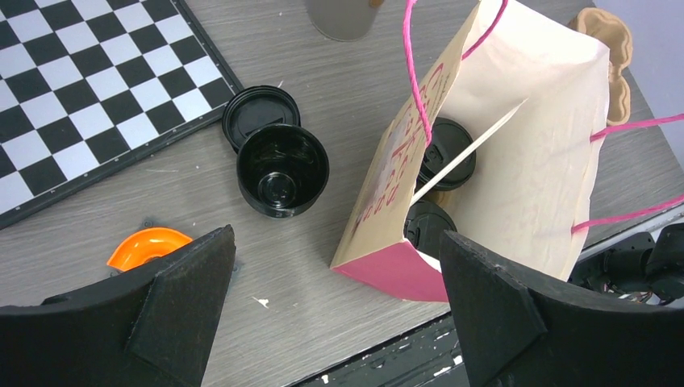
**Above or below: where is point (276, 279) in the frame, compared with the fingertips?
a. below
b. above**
a.

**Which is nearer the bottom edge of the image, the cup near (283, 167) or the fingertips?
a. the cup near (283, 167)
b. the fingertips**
b.

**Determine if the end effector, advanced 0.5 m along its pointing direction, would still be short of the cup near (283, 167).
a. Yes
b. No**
b.

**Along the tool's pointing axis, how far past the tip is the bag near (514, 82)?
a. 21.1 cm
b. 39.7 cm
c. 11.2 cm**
a.

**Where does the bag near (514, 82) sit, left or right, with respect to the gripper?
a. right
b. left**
a.

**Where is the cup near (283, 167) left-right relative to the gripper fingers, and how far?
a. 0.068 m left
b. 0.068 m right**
a.

